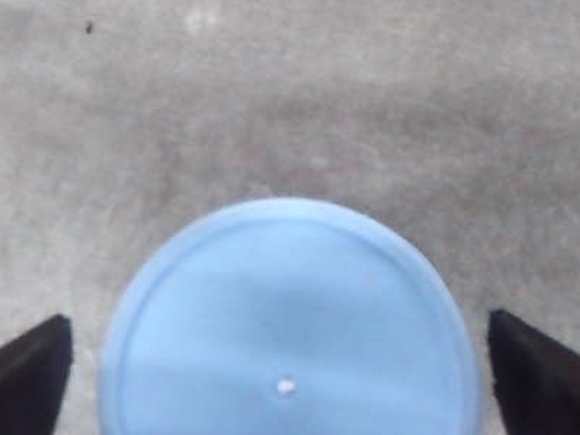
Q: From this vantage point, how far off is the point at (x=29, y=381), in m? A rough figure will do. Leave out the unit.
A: 0.11
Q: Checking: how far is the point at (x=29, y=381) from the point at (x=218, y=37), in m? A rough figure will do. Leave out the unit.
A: 0.14
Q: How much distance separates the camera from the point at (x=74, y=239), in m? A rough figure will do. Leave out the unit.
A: 0.21
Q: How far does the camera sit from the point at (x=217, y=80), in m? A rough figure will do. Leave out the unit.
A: 0.22
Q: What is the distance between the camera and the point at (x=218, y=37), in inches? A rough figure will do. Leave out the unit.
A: 9
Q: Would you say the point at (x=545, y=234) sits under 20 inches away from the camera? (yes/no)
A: yes
